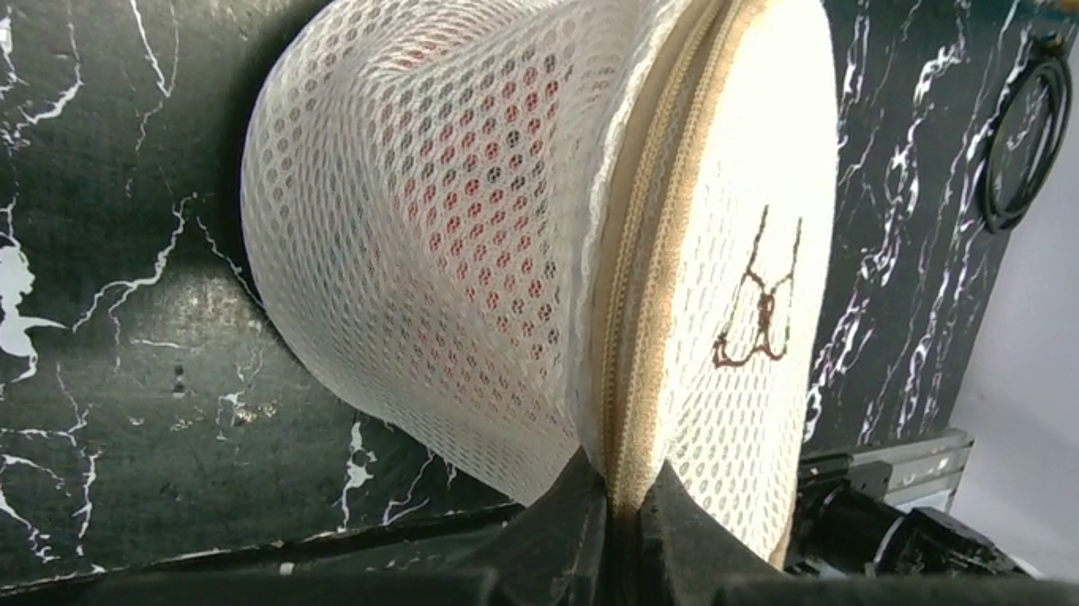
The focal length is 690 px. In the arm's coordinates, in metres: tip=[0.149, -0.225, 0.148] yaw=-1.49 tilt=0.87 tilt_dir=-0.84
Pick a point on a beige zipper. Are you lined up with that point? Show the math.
Beige zipper: pixel (648, 291)
Where the gripper would land if lowered straight down: (364, 319)
Error right in the image ≈ -0.012 m, ignoring height (the point only appears right of the landing spot because of the viewpoint)
Error up in the image ≈ 0.043 m
Image right, in the arm's axes = (cos(yaw), sin(yaw)) = (cos(-1.49), sin(-1.49)) = (0.081, -0.997)
Image up, in the arm's axes = (-sin(yaw), cos(yaw)) = (0.997, 0.081)
Move = error right × image right + error up × image up = -0.012 × (0.081, -0.997) + 0.043 × (0.997, 0.081) = (0.042, 0.015) m
New position = tip + move = (0.149, -0.225) + (0.042, 0.015) = (0.191, -0.210) m
Length of the move = √(0.042² + 0.015²) = 0.045 m
Lined up (within 0.02 m)? 0.045 ≥ 0.02, so no
